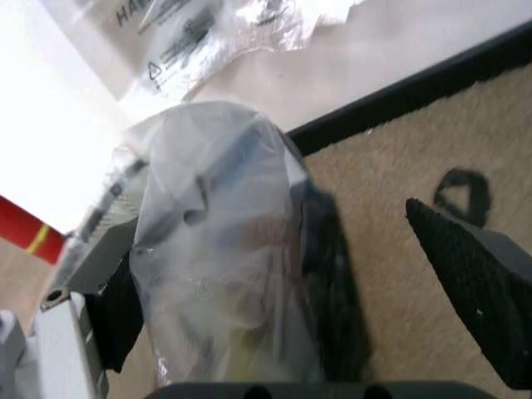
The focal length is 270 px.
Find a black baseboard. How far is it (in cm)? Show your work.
Location: (509, 51)
Edge pixels: (409, 77), (423, 106)
Span in pixels = √((423 - 409)² + (106 - 77)²) = 32 px
True span ≈ 4.6 cm
Depth = focal length · true span / span in pixels = 270 · 4.6 / 32 = 38.8 cm
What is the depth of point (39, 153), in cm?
59.1
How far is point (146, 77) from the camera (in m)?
0.377
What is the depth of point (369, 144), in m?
0.447
